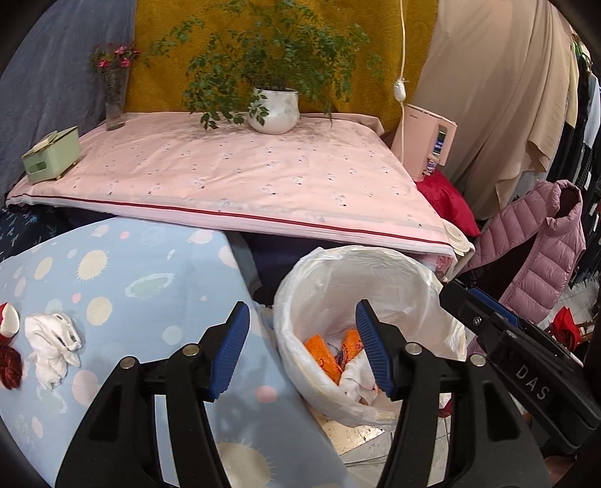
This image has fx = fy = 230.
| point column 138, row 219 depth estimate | 13.2 inches. |
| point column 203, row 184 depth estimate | 14.9 inches. |
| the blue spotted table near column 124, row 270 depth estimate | 10.1 inches. |
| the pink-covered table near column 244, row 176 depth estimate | 16.2 inches. |
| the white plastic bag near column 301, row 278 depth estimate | 10.7 inches. |
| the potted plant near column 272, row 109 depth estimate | 22.3 inches. |
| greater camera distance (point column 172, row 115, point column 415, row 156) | Point column 172, row 115. |
